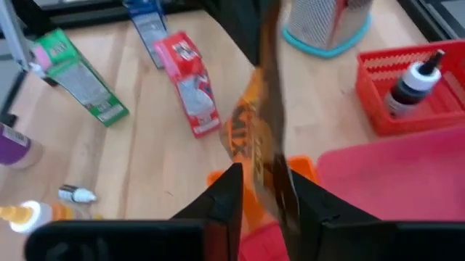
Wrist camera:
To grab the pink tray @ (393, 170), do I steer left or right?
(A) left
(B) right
B
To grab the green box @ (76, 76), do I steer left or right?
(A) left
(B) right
A
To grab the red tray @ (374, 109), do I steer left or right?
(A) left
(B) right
B
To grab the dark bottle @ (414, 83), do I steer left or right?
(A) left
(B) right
B
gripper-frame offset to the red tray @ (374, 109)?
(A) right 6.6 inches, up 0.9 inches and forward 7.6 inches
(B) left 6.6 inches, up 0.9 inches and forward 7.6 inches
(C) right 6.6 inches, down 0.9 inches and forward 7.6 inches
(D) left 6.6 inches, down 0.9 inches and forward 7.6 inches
C
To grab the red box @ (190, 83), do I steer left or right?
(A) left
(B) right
A
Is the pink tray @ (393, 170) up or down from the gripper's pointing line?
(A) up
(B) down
B
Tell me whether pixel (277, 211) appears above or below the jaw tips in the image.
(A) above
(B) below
B
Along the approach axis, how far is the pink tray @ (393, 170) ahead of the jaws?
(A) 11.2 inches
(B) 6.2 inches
B
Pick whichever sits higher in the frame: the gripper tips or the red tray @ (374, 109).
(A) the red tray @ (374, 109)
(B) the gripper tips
A
